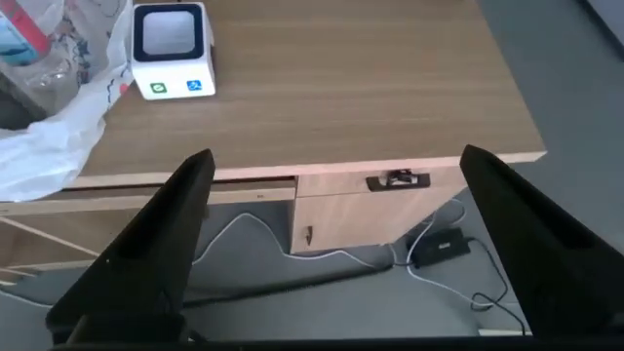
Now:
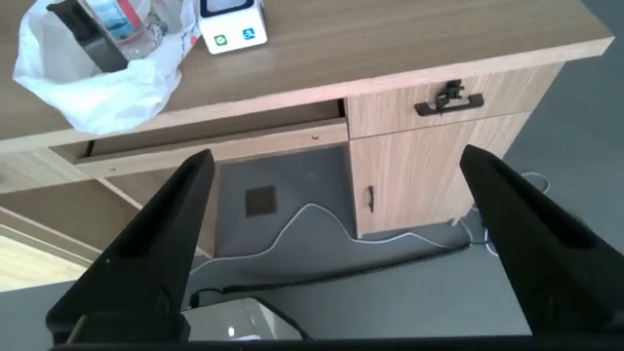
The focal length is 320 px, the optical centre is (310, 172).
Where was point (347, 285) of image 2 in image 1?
[276, 300]
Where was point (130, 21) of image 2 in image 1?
[32, 47]
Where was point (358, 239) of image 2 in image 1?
[290, 254]
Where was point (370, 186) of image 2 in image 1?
[309, 226]
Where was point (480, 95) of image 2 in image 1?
[427, 174]
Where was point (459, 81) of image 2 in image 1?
[410, 169]
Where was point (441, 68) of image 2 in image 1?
[394, 161]
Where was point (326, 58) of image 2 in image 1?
[281, 128]
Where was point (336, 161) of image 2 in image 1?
hidden
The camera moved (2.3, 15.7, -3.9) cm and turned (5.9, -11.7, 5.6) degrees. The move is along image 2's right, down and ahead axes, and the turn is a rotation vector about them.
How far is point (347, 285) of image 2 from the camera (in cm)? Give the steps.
Match in image 1: (276, 300)
Lens distortion: small
Without the rotation = (276, 300) rotated by (-5.9, 11.7, -5.6) degrees = (357, 340)
Disparity in y = 340 − 285 = 55 px
Pixels from centre = 340 − 172 = 168 px
Depth = (focal length × move down − pixels from centre × move ahead) / disparity = (320 × 15.7 − 168 × (-3.9)) / 55 = (5024 − (-655.2)) / 55 = 5679.2 / 55 = 103.3 cm
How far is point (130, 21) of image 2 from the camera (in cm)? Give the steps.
Match in image 1: (32, 47)
Lens distortion: small
Without the rotation = (32, 47) rotated by (-5.9, 11.7, -5.6) degrees = (129, 118)
Disparity in y = 118 − 21 = 97 px
Pixels from centre = 118 − 172 = -54 px
Depth = (focal length × move down − pixels from centre × move ahead) / disparity = (320 × 15.7 − (-54) × (-3.9)) / 97 = (5024 − 210.6) / 97 = 4813.4 / 97 = 49.6 cm
